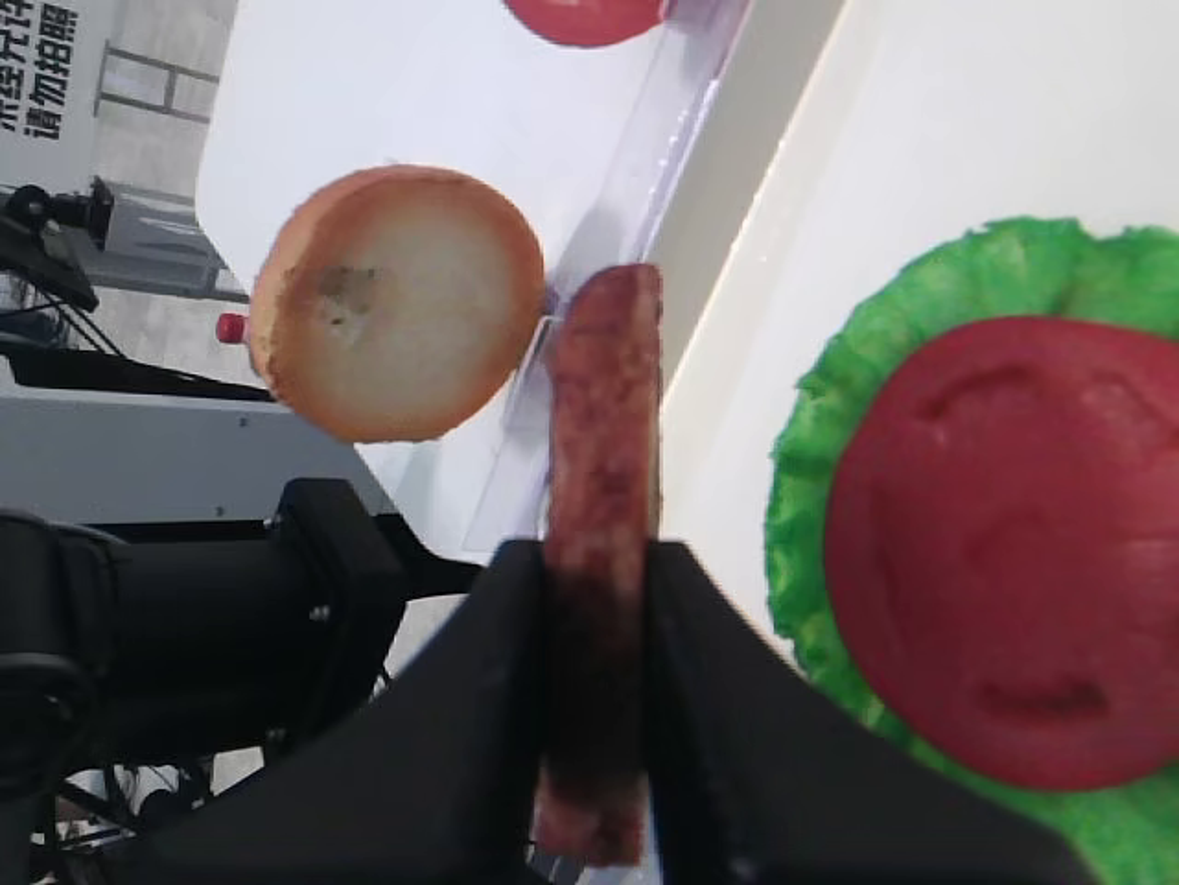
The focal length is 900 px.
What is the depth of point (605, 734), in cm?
10.9
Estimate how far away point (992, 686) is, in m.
0.163
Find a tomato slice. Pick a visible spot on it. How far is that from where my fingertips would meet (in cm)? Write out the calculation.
Where the fingertips would meet: pixel (591, 598), depth ≈ 12.2 cm
Tomato slice: pixel (1001, 557), depth ≈ 16.3 cm
Forward = object depth − fingertip depth = 16.3 − 12.2 = 4.1 cm
Right of the fingertips ≈ 7.4 cm
Down from the fingertips ≈ 0.1 cm
Distance = √(forward² + right² + down²) = √(4.1² + 7.4² + 0.1²) = 8.5 cm
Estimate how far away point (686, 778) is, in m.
0.080
